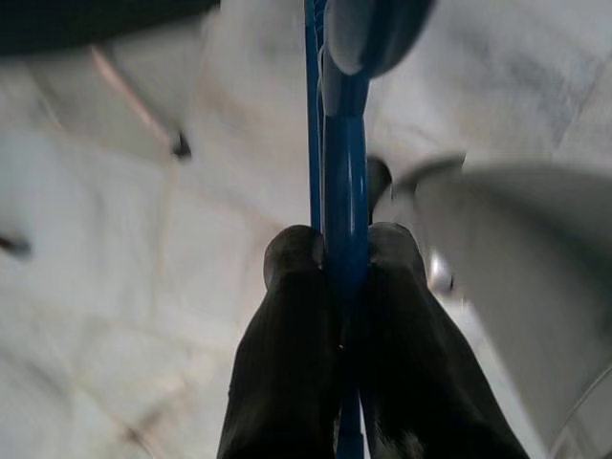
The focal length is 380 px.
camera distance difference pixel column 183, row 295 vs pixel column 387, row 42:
593 millimetres
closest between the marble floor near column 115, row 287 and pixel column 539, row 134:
pixel column 539, row 134
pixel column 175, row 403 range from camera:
718 millimetres
